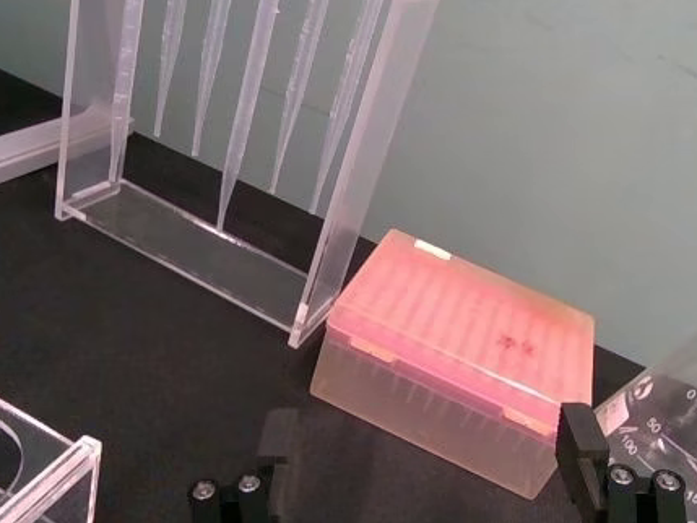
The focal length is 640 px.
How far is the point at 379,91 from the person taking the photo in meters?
0.271

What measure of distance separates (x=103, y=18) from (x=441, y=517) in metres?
0.275

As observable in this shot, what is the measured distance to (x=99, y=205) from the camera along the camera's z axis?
373 mm

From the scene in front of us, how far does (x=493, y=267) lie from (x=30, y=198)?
1.654 feet

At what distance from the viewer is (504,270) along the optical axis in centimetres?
73.0

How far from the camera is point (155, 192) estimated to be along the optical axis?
16.04 inches

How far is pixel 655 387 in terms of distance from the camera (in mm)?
275

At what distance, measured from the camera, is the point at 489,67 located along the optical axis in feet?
2.065

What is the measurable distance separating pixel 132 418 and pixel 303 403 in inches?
2.96

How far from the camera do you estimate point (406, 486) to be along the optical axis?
285 millimetres

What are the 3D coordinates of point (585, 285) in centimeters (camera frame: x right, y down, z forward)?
(26.4, 2.6, 70.2)

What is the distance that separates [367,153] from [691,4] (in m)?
0.420

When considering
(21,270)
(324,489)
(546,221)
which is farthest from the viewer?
(546,221)

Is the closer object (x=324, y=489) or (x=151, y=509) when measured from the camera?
(x=151, y=509)

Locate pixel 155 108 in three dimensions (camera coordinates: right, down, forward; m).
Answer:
(-0.241, -0.193, 0.802)

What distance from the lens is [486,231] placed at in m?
0.715

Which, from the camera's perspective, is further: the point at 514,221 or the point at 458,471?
the point at 514,221

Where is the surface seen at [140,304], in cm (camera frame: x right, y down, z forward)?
(-10.5, 2.1, 33.1)

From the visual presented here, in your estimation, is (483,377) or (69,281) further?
(69,281)

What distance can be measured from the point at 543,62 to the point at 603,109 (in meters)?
0.075

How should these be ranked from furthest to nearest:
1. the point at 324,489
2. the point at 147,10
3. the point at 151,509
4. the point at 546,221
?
the point at 147,10 > the point at 546,221 > the point at 324,489 > the point at 151,509

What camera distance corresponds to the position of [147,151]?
44.5 centimetres

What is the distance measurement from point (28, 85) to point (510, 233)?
487mm
